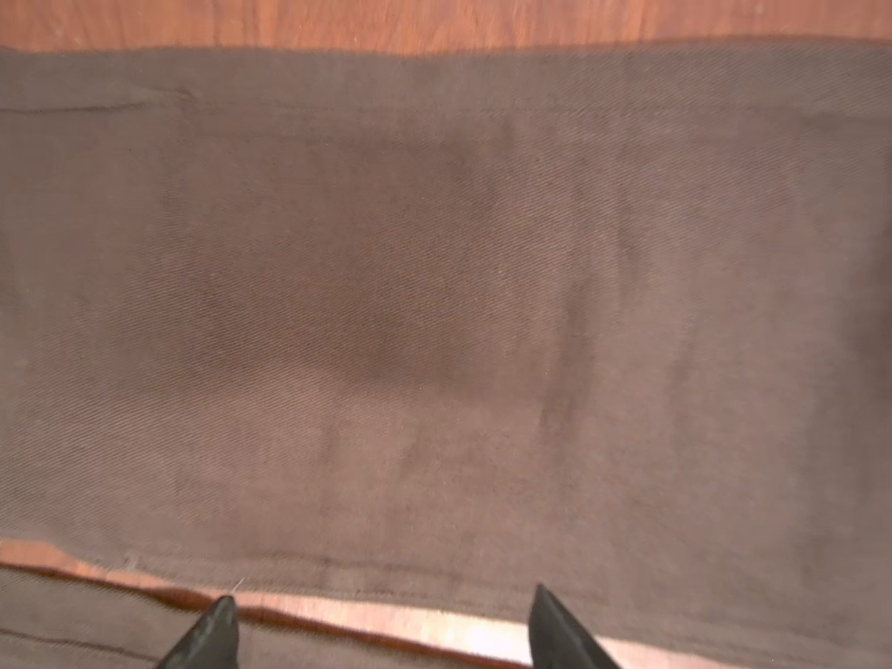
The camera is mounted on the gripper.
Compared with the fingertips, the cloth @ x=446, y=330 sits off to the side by 1 inch to the right.
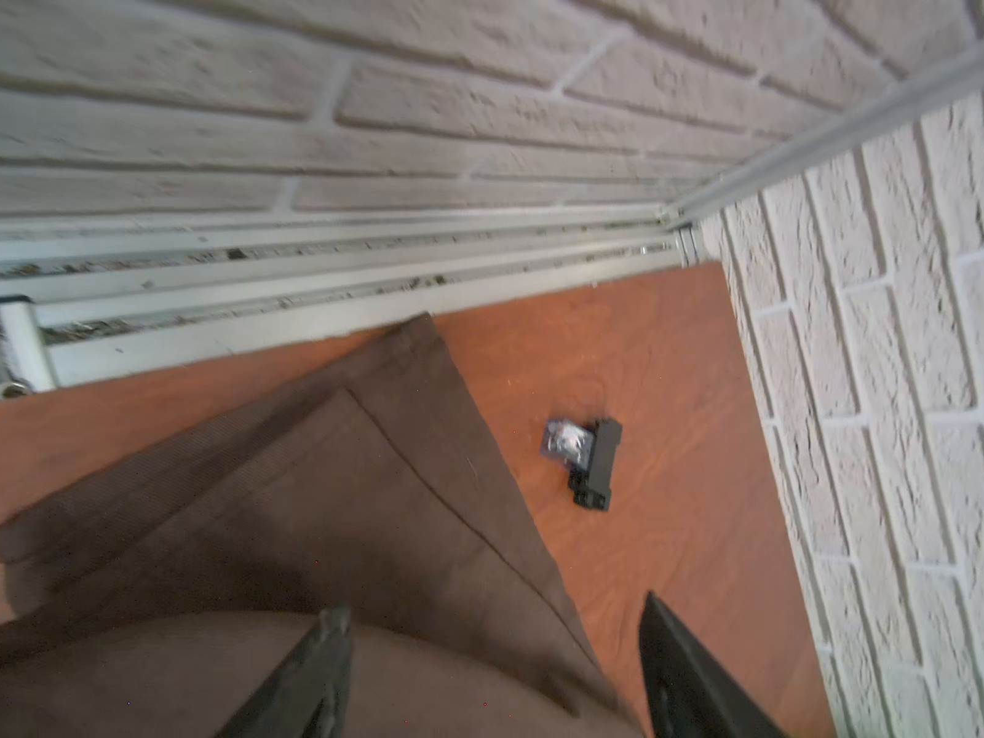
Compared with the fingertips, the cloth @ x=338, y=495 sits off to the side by 3 inches to the left.
